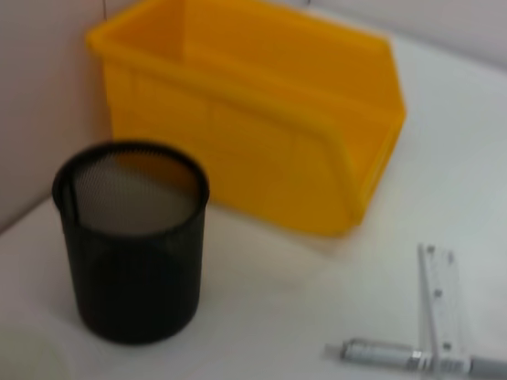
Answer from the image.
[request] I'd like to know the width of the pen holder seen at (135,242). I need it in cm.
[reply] Just about 7.4 centimeters.
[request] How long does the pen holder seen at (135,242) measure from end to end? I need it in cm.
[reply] About 12.5 centimeters.
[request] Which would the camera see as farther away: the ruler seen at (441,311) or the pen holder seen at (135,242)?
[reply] That's the ruler.
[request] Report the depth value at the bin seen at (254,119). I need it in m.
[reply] Somewhere near 0.377 meters.
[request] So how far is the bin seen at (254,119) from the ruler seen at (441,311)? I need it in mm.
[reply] It's about 192 millimeters.
